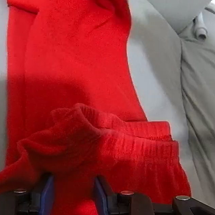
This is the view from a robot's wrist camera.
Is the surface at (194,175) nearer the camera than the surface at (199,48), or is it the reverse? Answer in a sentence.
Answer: Of the surface at (194,175) and the surface at (199,48), the shallower in depth is the surface at (194,175).
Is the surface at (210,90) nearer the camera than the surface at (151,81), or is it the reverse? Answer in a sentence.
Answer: Of the surface at (210,90) and the surface at (151,81), the shallower in depth is the surface at (151,81).
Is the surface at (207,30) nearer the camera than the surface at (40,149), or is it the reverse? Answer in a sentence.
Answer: Of the surface at (207,30) and the surface at (40,149), the shallower in depth is the surface at (40,149).
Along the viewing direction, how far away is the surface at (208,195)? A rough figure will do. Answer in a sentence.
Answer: The camera is separated from the surface at (208,195) by 15 in.
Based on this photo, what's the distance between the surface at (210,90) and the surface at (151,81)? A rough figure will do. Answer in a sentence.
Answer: From the surface at (210,90) to the surface at (151,81) it is 8 in.
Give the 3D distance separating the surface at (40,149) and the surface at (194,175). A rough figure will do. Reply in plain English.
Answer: Straight-line distance, the surface at (40,149) to the surface at (194,175): 13 in.
